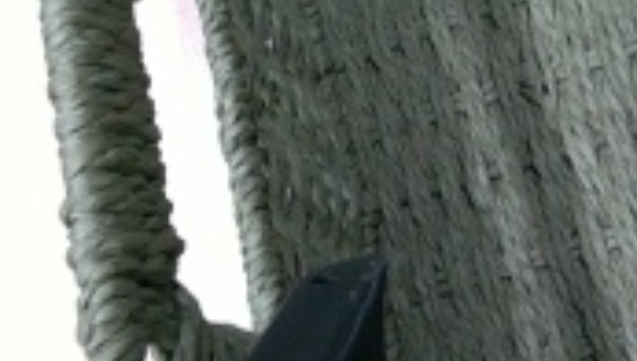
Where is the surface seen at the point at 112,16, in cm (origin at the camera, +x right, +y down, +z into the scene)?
(-2.8, -2.3, 12.5)

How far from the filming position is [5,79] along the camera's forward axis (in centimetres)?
29.2

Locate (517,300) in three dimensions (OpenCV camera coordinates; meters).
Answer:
(0.050, 0.030, 0.197)

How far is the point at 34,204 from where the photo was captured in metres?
0.274

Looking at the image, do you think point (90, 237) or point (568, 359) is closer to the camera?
point (90, 237)

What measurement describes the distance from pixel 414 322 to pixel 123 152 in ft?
0.373

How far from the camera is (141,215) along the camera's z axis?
0.114 meters

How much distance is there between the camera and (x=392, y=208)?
21.8 centimetres

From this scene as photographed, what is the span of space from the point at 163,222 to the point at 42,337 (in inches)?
6.37

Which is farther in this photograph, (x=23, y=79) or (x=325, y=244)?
(x=23, y=79)

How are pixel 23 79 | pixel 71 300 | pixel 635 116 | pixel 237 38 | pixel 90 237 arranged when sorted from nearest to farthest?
pixel 90 237 → pixel 237 38 → pixel 635 116 → pixel 71 300 → pixel 23 79

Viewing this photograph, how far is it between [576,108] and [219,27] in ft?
0.304

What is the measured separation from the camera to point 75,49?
117 mm

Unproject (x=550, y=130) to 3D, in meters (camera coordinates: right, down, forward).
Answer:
(0.061, -0.013, 0.204)

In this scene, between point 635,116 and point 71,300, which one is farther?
point 71,300

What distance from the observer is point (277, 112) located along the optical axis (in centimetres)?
17.9

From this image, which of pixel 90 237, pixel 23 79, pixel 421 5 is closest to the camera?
pixel 90 237

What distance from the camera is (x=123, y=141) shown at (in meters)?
0.117

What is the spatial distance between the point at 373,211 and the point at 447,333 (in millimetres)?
39

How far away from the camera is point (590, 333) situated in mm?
187

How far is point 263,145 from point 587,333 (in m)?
0.091

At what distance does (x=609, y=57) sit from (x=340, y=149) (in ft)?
0.248

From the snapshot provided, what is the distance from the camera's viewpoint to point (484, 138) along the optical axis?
212 millimetres
